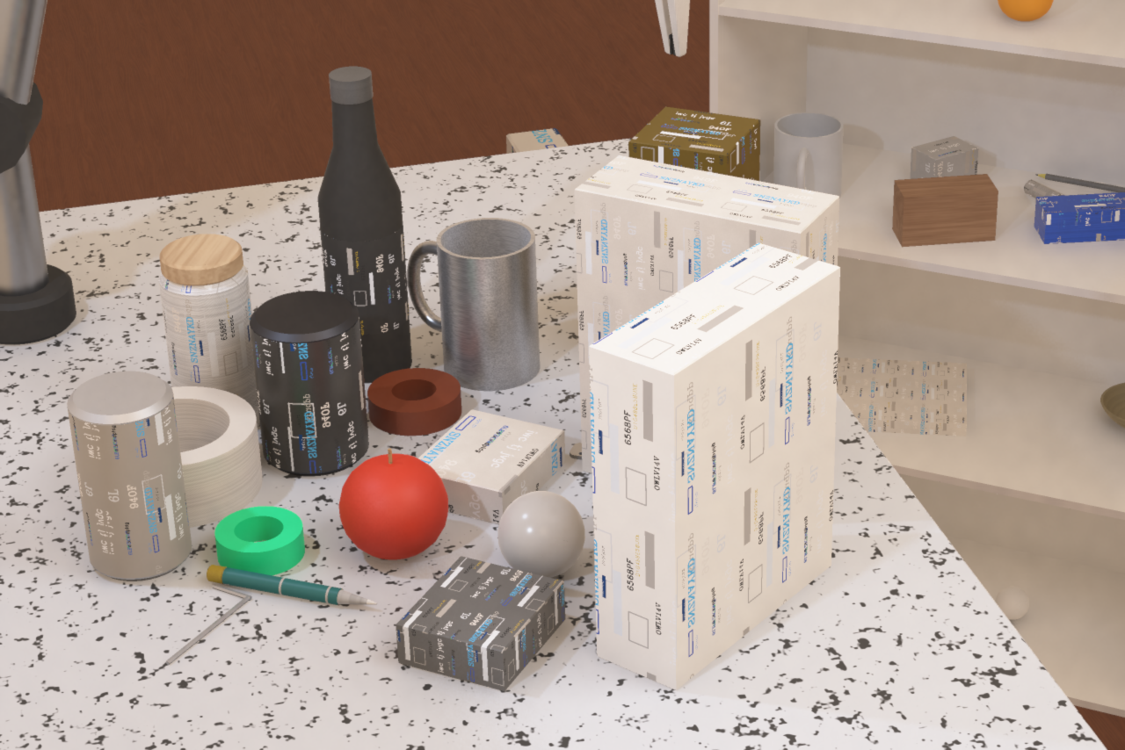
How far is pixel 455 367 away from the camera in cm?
172.0

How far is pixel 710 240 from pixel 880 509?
0.22 m

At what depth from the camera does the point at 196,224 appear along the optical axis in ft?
6.54

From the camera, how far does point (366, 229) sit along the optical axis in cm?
167.6

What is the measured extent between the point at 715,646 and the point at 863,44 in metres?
1.65

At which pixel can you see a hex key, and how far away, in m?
(215, 623), 1.456 m

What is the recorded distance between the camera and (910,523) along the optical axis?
1540 mm

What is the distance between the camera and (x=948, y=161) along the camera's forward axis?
9.277 ft

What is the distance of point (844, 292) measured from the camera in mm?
3099

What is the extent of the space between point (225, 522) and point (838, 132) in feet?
4.72

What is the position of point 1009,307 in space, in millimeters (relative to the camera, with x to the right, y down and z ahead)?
(571, -86, 3002)

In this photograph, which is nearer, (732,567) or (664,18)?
(732,567)

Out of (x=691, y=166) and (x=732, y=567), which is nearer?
(x=732, y=567)

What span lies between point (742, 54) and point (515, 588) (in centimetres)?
143.8

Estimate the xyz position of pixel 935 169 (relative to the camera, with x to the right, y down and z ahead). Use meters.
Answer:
(0.448, -0.247, 2.823)

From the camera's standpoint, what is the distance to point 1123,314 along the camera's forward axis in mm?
2937

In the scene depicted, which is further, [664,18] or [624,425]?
[664,18]

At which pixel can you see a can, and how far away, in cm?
(309,382), 157.7 cm

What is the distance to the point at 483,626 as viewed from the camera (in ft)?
4.58
